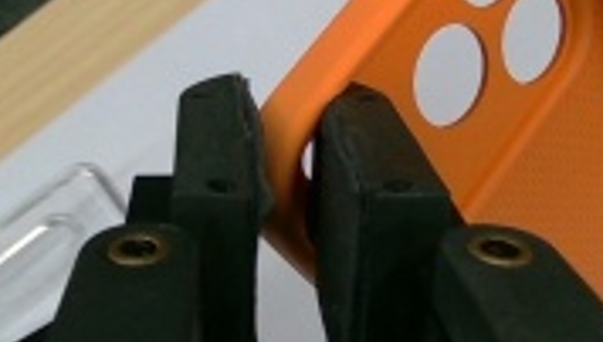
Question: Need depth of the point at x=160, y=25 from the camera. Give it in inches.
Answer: 16.9

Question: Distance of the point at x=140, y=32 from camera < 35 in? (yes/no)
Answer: yes

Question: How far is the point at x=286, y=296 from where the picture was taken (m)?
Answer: 0.321

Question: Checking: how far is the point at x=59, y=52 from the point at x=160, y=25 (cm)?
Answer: 6.5

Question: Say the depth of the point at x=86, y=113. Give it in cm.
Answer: 38.3

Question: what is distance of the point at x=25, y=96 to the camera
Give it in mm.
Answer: 419

